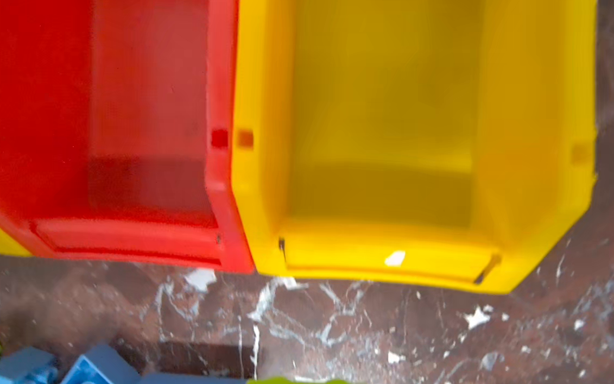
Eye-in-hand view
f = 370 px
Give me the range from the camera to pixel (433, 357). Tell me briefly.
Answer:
The z-distance from the camera to pixel (433, 357) is 204mm.
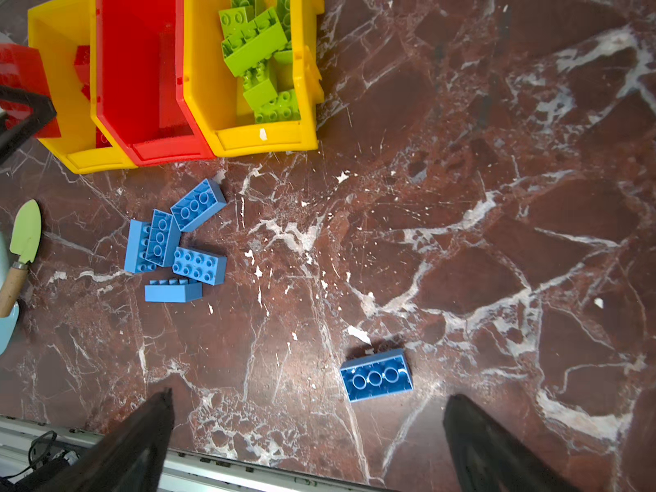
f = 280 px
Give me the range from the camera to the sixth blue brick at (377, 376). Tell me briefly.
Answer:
The z-distance from the camera to the sixth blue brick at (377, 376) is 280mm.
